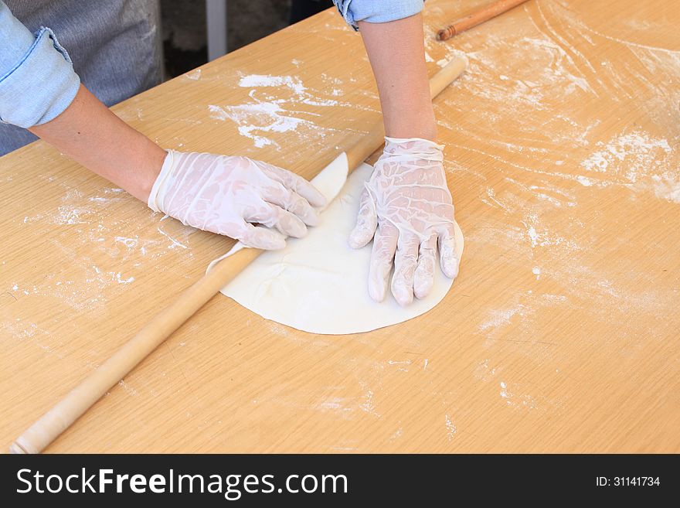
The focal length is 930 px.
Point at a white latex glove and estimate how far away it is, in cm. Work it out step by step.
Location: (236, 198)
Endpoints: (156, 181), (318, 216)
Apparent size = √((318 - 156)² + (216 - 181)²) = 166 px
Actual size ≈ 17.5 cm
Depth = focal length × actual size / apparent size = 930 × 17.5 / 166 = 98.0 cm
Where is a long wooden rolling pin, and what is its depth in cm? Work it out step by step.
Location: (179, 311)
Endpoints: (12, 451), (464, 58)
Apparent size = √((464 - 12)² + (451 - 58)²) = 599 px
Actual size ≈ 56.5 cm
Depth = focal length × actual size / apparent size = 930 × 56.5 / 599 = 87.7 cm
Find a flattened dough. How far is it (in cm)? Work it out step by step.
Location: (326, 270)
Endpoints: (226, 295), (460, 237)
Apparent size = √((460 - 226)² + (295 - 237)²) = 241 px
Actual size ≈ 24.9 cm
Depth = focal length × actual size / apparent size = 930 × 24.9 / 241 = 96.1 cm
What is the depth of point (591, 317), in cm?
93.6
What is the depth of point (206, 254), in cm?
97.7
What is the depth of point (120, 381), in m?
0.877
